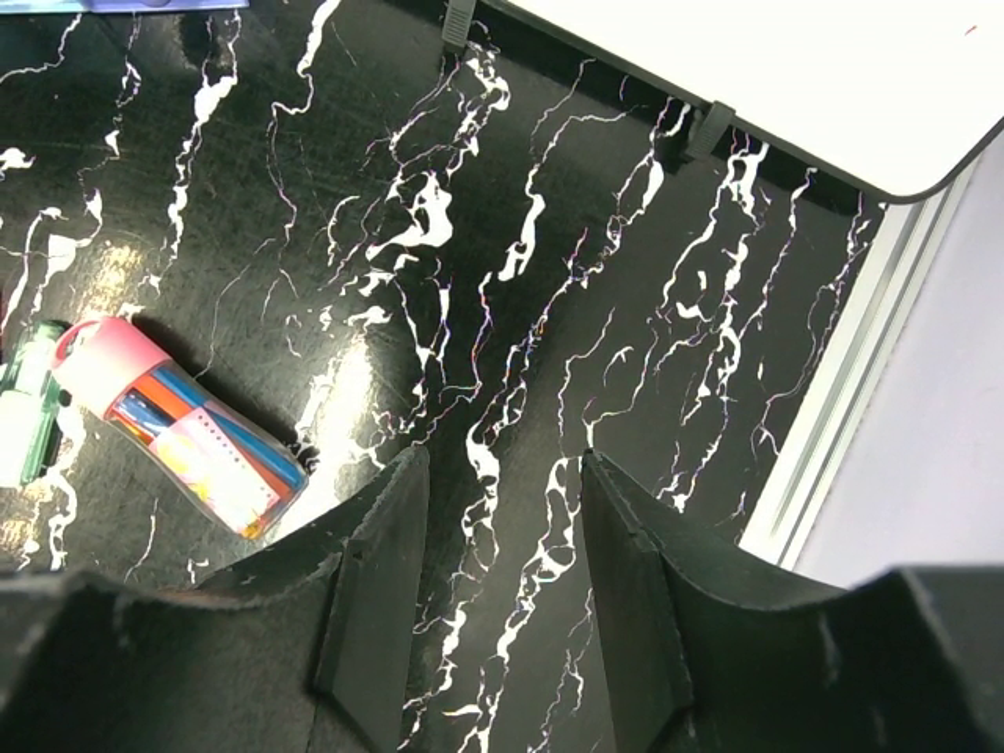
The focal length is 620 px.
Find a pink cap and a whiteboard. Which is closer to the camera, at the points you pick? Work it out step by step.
Pink cap: at (102, 353), depth ≈ 28.6 cm
Whiteboard: at (883, 90), depth ≈ 31.6 cm
Comparison: 28.6 < 31.6
Closer: pink cap
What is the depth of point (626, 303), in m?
0.36
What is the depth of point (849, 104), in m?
0.32
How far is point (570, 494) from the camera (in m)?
0.37
